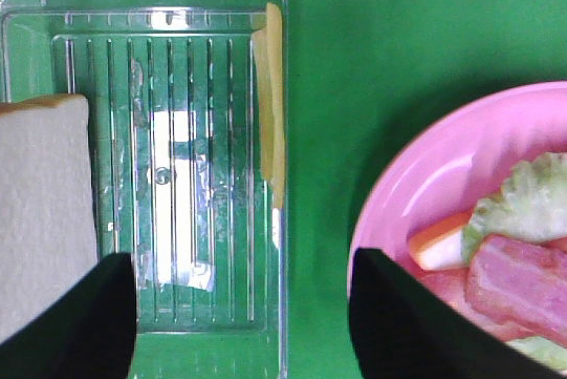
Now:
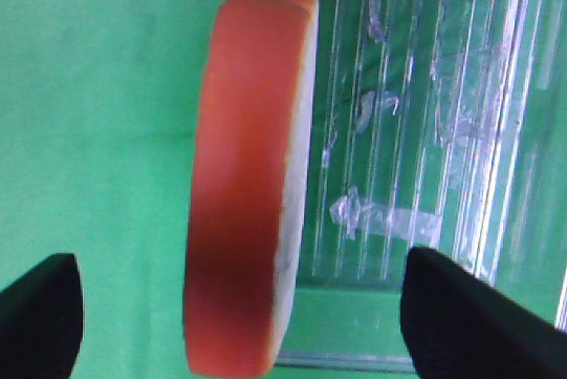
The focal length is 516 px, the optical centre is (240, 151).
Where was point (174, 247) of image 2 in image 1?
out of view
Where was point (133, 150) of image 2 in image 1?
out of view
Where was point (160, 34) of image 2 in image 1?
out of view
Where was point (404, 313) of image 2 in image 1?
on the gripper
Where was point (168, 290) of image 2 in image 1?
out of view
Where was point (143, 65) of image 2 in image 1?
out of view
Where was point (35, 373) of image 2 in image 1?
on the gripper
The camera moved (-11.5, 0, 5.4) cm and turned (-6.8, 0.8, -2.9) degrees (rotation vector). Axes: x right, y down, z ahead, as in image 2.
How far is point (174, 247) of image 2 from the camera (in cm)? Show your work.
In image 1: out of view, so can't triangulate
Depth by eye ≈ 25.3 cm
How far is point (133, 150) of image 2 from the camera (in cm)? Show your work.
In image 1: out of view, so can't triangulate
Depth by eye ≈ 24.3 cm
